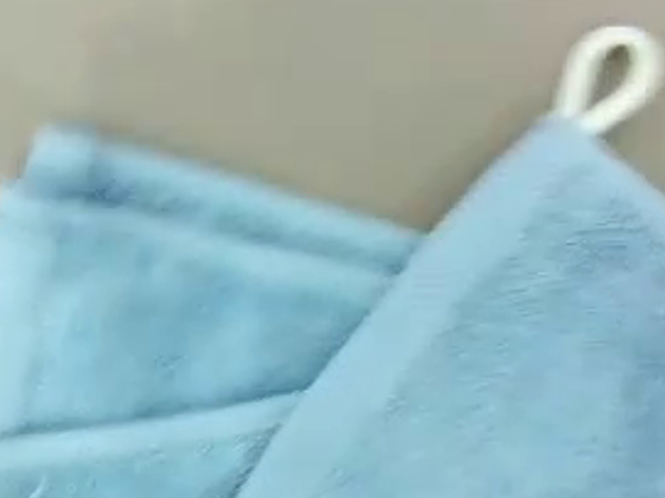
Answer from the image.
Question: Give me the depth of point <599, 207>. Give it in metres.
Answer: It's 0.226m away.

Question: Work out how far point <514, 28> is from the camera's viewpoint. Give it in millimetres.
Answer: Approximately 221mm.

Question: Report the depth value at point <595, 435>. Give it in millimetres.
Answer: Point <595, 435> sits about 235mm away.

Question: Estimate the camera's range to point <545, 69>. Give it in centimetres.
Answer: Depth: 22.3cm.

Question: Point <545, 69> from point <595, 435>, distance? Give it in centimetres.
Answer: Roughly 9.9cm.

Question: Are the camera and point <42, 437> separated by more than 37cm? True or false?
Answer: false

